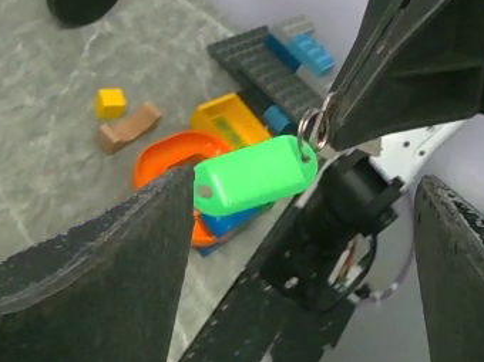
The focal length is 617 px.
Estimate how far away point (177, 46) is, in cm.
83.6
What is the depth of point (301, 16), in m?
0.88
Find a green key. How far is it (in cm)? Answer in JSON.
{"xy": [255, 175], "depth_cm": 22.0}
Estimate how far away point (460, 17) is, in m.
0.26
